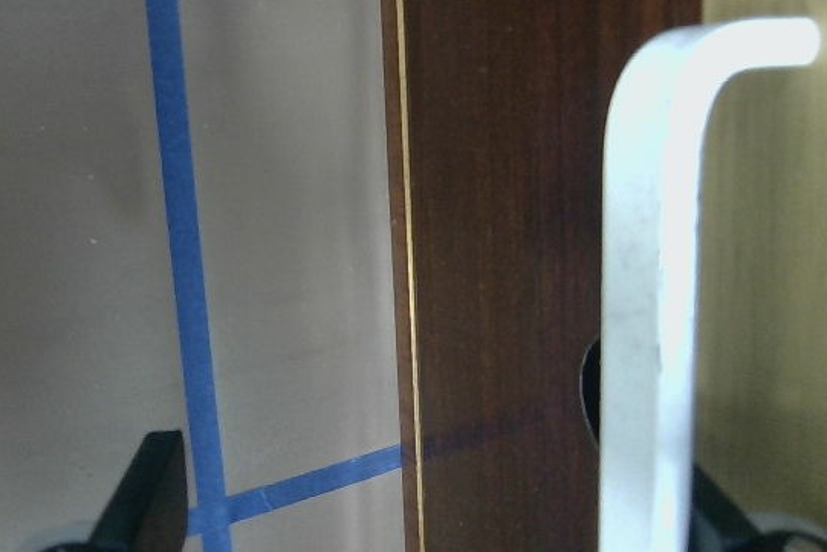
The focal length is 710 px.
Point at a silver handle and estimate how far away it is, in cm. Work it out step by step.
Position in the image: (644, 276)
Edges: (599, 513), (728, 24)
Size in the image = √((728 − 599)² + (513 − 24)²) = 506 px
True size ≈ 9.0 cm
Distance = focal length × true size / size in the image = 710 × 9.0 / 506 = 12.6 cm
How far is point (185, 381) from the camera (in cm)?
23.8
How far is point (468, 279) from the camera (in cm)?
22.7
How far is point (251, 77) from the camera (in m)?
0.238
